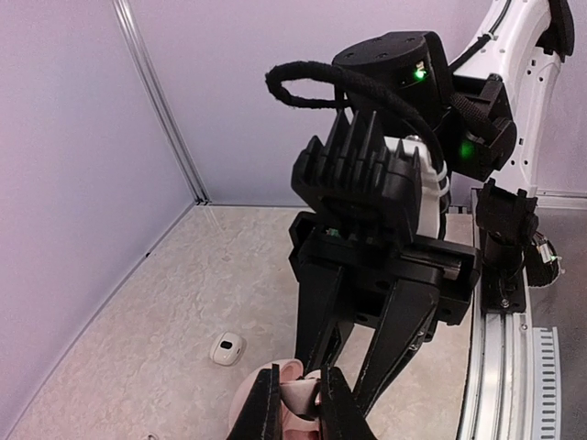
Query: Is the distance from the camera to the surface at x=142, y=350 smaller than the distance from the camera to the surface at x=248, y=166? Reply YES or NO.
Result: YES
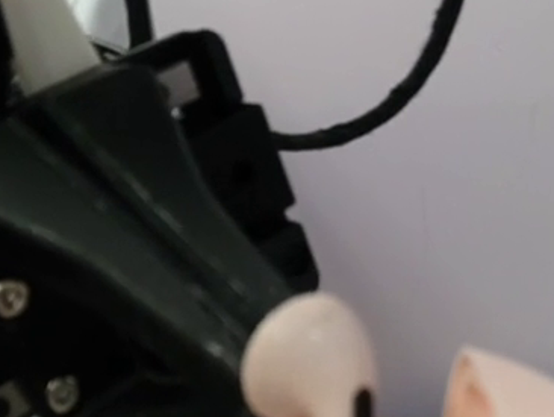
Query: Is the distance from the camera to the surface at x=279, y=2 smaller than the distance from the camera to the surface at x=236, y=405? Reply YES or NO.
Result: NO
